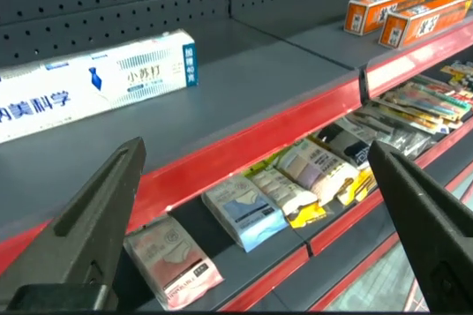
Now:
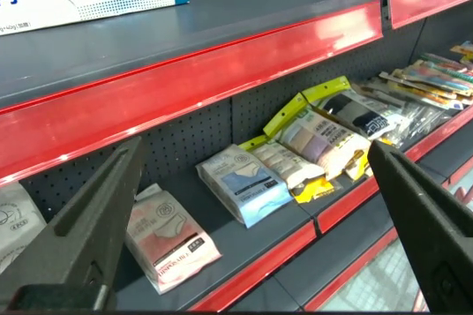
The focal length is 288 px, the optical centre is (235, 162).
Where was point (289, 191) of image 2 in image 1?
[284, 217]
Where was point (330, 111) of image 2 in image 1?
[323, 139]
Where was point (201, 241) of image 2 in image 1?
[205, 266]
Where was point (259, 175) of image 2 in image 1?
[258, 202]
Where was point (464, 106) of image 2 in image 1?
[450, 130]
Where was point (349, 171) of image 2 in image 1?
[341, 197]
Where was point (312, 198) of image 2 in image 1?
[306, 223]
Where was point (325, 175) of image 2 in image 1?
[317, 201]
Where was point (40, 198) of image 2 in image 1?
hidden
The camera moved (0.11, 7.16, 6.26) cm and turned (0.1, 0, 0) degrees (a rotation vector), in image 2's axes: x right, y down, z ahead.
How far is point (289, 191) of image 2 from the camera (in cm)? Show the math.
In image 1: (284, 217)
Lens distortion: small
Corrected for the turn = (284, 217) rotated by (-0.1, 0, 0) degrees = (284, 218)
Disparity in y = 218 - 191 = 27 px
Pixels from centre = 218 - 162 = 56 px
Depth = (focal length · move down - pixels from centre · move ahead) / disparity = (288 · 7.16 - 56 · 6.26) / 27 = (2062.08 - 350.56) / 27 = 1711.52 / 27 = 63.4 cm
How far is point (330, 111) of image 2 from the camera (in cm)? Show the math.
In image 1: (323, 139)
Lens distortion: small
Corrected for the turn = (323, 139) rotated by (-0.1, 0, 0) degrees = (323, 140)
Disparity in y = 140 - 111 = 29 px
Pixels from centre = 140 - 162 = -22 px
Depth = (focal length · move down - pixels from centre · move ahead) / disparity = (288 · 7.16 - (-22) · 6.26) / 29 = (2062.08 - (-137.72)) / 29 = 2199.8 / 29 = 75.9 cm
